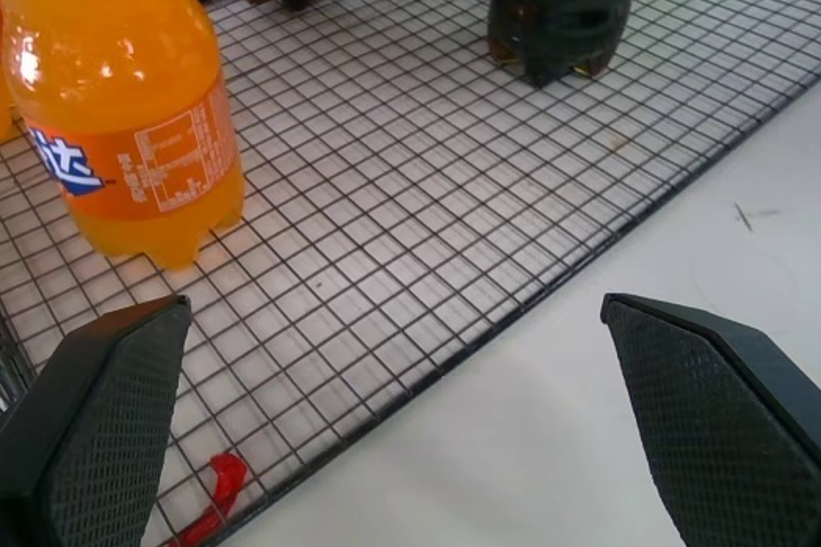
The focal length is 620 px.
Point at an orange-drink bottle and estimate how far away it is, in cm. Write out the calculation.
Pixel: (116, 79)
Edges: (9, 84), (214, 32)
Size in the image = √((214 − 9)² + (84 − 32)²) = 211 px
Real size ≈ 6.1 cm
Depth = focal length × real size ÷ size in the image = 620 × 6.1 ÷ 211 = 17.9 cm
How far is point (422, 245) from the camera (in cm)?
23.1
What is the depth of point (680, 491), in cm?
8.2
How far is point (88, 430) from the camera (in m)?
0.07
